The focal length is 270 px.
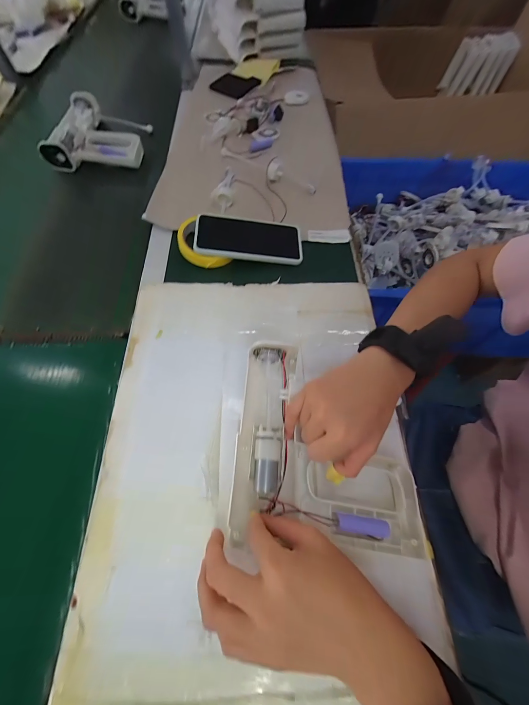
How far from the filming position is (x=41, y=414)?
624 mm

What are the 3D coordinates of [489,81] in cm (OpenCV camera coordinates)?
(73.5, -88.8, 89.1)

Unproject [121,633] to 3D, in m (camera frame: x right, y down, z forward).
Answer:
(-0.122, 0.240, 0.232)

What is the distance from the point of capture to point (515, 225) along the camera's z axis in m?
0.551

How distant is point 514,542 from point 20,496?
0.787 metres

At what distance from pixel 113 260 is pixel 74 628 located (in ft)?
2.118

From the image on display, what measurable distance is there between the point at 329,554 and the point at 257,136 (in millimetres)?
730

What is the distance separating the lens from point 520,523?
0.288 m

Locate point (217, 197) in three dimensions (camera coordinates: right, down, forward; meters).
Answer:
(-0.083, -0.276, 0.485)

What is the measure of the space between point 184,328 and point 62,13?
1.564 metres

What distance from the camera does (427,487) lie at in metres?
0.371

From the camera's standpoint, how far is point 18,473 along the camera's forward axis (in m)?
0.556

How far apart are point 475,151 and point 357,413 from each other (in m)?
1.060

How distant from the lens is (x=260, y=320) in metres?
0.385

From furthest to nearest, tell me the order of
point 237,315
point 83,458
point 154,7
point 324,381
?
point 154,7 → point 83,458 → point 237,315 → point 324,381

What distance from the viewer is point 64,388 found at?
25.90 inches

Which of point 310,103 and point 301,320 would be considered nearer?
point 301,320

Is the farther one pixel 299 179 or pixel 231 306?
pixel 299 179

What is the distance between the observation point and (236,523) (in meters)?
0.257

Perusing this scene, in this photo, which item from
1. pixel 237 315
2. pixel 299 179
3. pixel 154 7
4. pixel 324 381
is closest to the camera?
pixel 324 381

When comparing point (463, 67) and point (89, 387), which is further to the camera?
point (463, 67)

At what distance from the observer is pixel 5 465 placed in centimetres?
55.2

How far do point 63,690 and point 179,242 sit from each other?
0.485 m
